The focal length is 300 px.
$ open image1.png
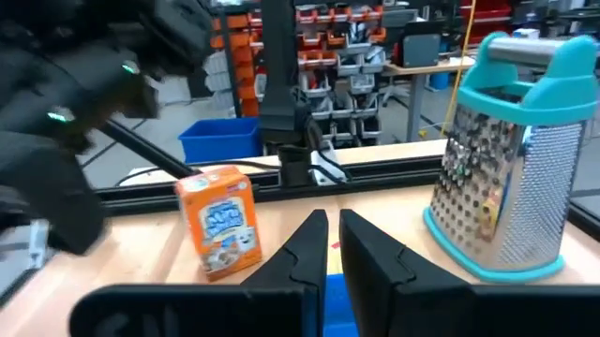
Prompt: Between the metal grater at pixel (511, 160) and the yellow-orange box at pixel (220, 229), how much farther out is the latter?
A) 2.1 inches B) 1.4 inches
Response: A) 2.1 inches

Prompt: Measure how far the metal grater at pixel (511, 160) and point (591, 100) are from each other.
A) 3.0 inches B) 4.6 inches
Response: A) 3.0 inches

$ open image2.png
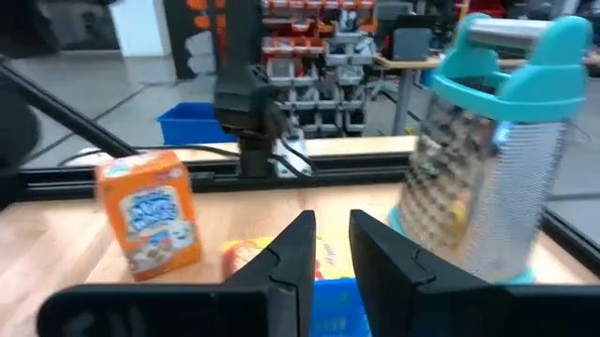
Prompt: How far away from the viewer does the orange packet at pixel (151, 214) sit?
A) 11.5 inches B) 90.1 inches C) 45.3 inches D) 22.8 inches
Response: A) 11.5 inches

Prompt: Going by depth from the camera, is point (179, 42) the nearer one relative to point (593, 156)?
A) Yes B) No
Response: B) No

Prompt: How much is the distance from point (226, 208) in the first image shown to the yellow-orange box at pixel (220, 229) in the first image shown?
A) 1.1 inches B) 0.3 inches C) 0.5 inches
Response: A) 1.1 inches

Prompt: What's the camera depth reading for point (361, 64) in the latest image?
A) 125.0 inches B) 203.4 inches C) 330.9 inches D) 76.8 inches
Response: D) 76.8 inches

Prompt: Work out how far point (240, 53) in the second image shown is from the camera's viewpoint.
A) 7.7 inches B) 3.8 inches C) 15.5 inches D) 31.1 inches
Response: C) 15.5 inches

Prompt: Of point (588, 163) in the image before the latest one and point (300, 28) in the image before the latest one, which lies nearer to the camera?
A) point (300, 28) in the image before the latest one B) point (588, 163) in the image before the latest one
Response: A) point (300, 28) in the image before the latest one

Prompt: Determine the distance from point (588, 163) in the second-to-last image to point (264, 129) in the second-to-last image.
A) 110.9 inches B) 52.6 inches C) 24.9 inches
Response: A) 110.9 inches

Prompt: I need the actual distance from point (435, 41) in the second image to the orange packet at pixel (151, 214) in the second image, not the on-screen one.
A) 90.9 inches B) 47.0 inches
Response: A) 90.9 inches

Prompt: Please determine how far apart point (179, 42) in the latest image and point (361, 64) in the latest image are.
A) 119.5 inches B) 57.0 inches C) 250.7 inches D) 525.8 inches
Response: A) 119.5 inches

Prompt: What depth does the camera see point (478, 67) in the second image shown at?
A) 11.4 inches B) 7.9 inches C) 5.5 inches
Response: A) 11.4 inches

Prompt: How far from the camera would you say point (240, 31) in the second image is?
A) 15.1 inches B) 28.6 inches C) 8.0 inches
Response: A) 15.1 inches

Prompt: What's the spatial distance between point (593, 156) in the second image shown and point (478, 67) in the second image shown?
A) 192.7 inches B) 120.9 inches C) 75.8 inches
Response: B) 120.9 inches

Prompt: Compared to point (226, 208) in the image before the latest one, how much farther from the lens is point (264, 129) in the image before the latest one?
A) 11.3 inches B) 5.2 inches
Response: B) 5.2 inches

